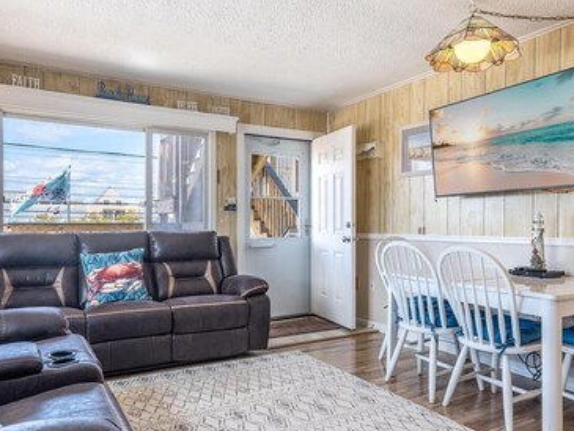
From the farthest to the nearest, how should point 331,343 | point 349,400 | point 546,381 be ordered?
point 331,343 > point 349,400 > point 546,381

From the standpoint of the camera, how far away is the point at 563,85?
292 centimetres

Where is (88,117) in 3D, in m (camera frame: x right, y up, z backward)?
(-1.75, 0.85, -4.33)

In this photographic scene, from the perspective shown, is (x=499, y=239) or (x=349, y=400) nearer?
(x=349, y=400)

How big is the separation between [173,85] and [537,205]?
11.2ft

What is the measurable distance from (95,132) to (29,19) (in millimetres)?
1836

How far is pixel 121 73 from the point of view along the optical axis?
14.4 feet

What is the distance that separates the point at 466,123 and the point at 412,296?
1490 mm

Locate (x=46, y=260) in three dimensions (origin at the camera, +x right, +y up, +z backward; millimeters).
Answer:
(-1823, -354, -3634)

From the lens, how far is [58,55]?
3.97 meters

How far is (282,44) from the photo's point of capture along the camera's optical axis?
3.64 m

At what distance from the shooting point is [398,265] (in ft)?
9.97

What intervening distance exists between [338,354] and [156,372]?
55.5 inches

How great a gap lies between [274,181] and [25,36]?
268 cm

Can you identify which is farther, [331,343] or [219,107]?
[219,107]

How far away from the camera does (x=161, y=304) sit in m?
3.52

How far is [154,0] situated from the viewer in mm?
2992

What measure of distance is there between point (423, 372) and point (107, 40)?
10.9 ft

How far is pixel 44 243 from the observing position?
3676 millimetres

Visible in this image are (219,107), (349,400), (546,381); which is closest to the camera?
(546,381)

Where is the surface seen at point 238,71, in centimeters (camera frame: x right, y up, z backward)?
(-42, 125, -427)

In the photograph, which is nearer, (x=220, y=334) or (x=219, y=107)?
(x=220, y=334)

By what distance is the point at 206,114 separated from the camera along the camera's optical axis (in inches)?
191
